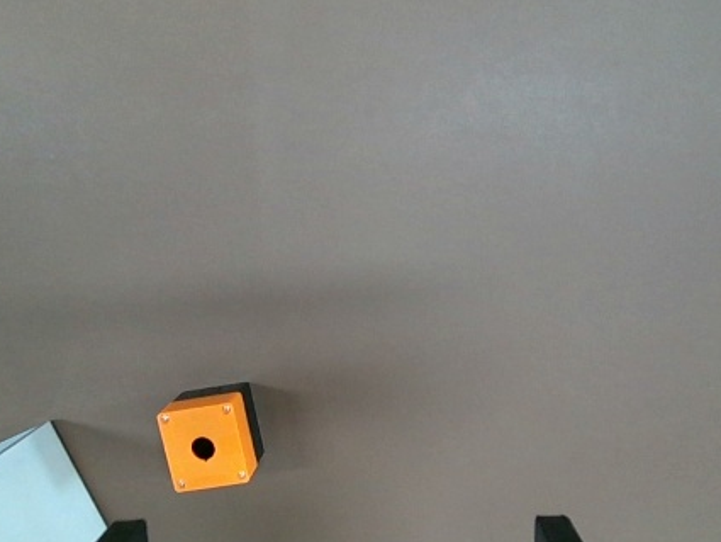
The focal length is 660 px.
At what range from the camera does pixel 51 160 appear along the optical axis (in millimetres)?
634

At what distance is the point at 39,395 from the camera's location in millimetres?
670

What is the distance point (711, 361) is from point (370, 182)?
1.191 feet

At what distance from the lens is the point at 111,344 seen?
0.656m

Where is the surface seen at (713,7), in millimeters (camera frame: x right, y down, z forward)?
(306, -228, 560)

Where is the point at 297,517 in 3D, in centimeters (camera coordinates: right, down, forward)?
(-6.4, 25.1, 66.5)

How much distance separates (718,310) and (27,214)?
2.174 ft

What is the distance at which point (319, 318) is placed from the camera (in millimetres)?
633

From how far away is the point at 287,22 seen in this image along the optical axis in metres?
0.596

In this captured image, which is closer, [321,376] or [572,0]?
[572,0]

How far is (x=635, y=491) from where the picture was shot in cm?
62.9

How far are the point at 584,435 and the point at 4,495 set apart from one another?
52.7 centimetres

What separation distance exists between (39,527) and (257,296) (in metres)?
0.282

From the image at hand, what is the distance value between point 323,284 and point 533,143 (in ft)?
0.766

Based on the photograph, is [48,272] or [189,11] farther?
[48,272]

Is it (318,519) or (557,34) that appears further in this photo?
(318,519)

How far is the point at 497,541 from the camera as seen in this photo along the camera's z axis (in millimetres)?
650

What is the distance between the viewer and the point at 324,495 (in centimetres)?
65.9

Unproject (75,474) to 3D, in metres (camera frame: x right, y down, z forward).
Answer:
(-0.289, 0.207, 0.670)

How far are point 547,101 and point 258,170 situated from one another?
27.0cm

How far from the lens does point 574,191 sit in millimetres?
593
